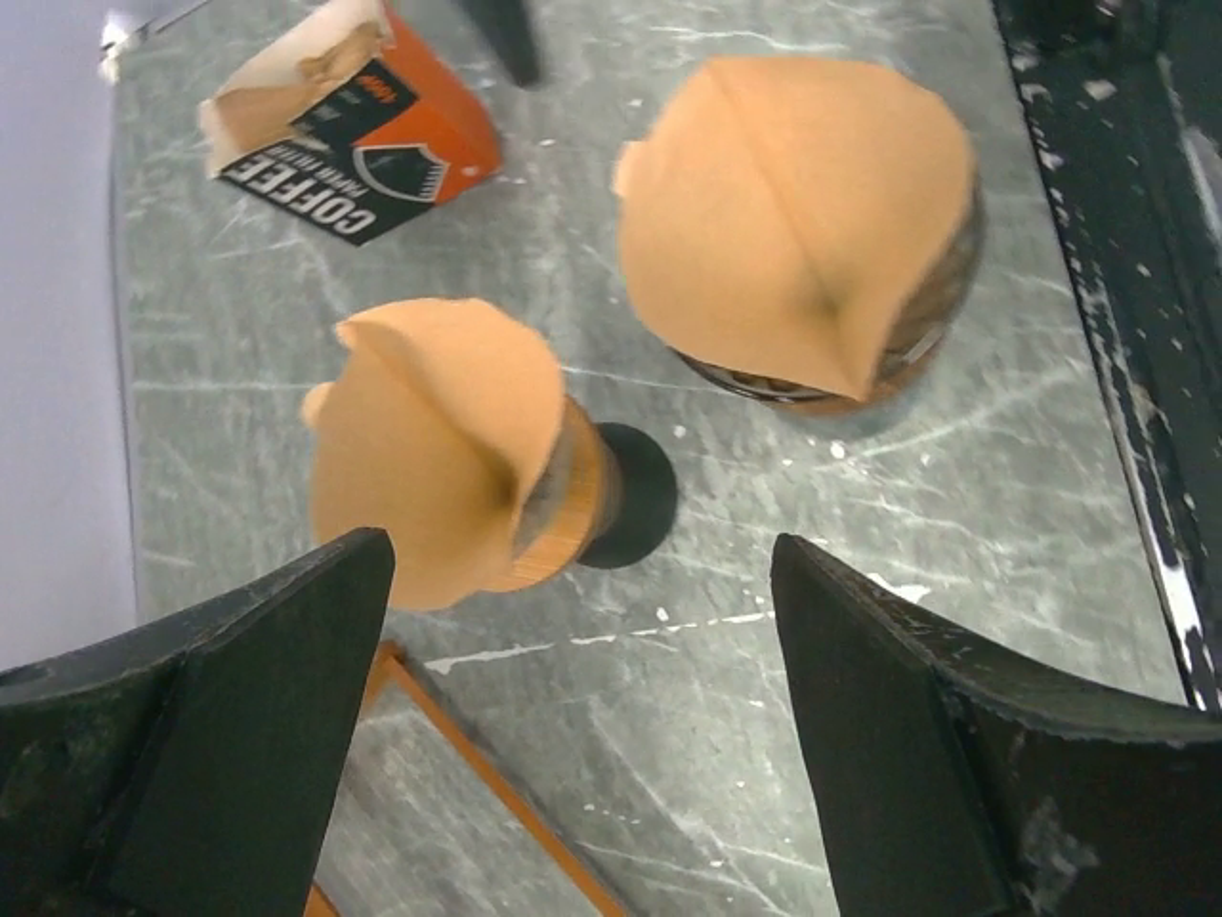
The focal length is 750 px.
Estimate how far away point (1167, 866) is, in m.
0.052
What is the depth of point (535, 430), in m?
0.258
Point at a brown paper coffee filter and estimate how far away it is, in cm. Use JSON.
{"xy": [795, 191], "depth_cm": 27.0}
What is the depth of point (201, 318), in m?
0.631
